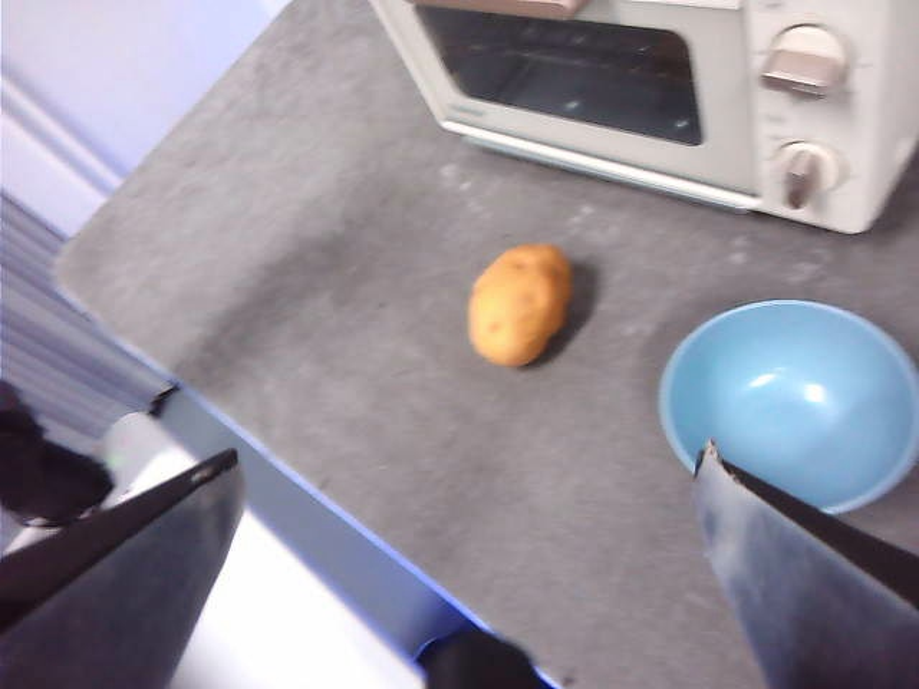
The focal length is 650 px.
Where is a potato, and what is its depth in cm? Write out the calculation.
Location: (521, 294)
Edge pixels: (519, 246), (519, 365)
Span in the image = 365 − 246 = 119 px
Real span ≈ 8.5 cm
Distance = focal length × real span / span in the image = 650 × 8.5 / 119 = 46.4 cm
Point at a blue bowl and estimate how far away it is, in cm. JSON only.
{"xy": [801, 391], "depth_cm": 37.9}
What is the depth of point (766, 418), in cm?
38.4
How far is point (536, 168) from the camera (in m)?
0.569
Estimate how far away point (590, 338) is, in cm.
46.2
